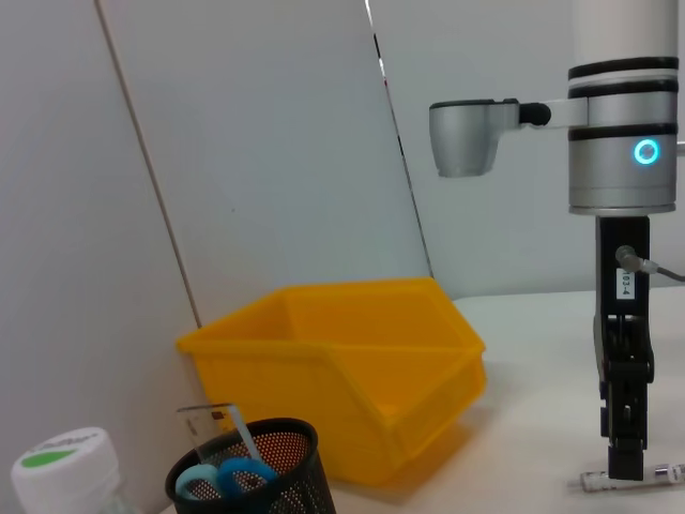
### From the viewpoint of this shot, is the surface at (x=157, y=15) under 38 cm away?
nope

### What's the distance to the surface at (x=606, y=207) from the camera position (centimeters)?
about 33.0 cm

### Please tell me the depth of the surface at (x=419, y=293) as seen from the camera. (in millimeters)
about 549 mm

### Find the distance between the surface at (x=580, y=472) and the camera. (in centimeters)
about 43.9 cm

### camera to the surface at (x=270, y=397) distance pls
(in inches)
about 20.4 in

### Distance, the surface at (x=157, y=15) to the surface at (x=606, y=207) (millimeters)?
about 437 mm

